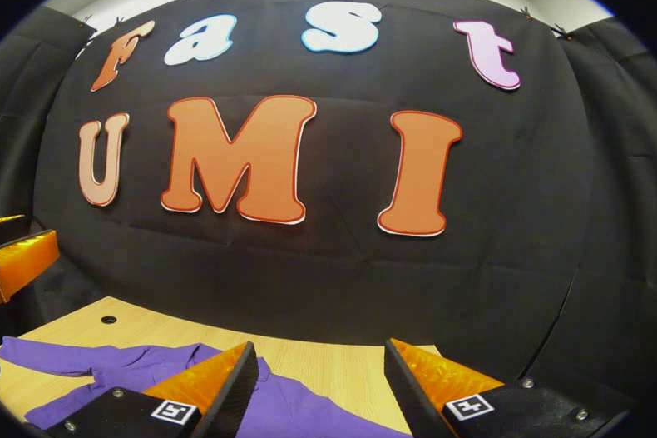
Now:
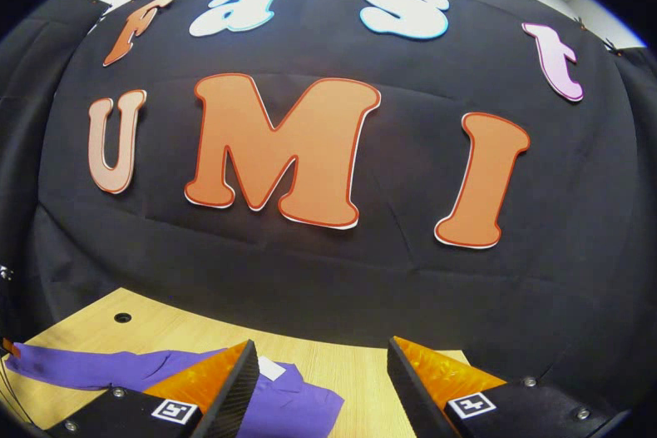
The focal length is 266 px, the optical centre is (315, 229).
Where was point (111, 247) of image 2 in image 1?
[98, 256]
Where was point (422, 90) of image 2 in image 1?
[354, 98]
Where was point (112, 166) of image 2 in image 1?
[100, 181]
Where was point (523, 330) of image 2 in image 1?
[494, 318]
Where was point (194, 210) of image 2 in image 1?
[169, 216]
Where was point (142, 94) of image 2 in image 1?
[125, 117]
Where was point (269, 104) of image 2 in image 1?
[226, 121]
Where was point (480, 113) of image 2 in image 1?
[408, 111]
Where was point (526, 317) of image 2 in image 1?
[494, 304]
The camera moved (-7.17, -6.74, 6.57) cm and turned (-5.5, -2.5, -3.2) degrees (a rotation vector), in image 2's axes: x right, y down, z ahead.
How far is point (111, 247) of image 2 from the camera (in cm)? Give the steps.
Match in image 1: (98, 256)
Lens distortion: too large to triangulate
Depth by eye ≈ 62.9 cm
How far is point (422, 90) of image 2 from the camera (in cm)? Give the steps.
Match in image 1: (354, 98)
Lens distortion: too large to triangulate
Depth by eye ≈ 38.7 cm
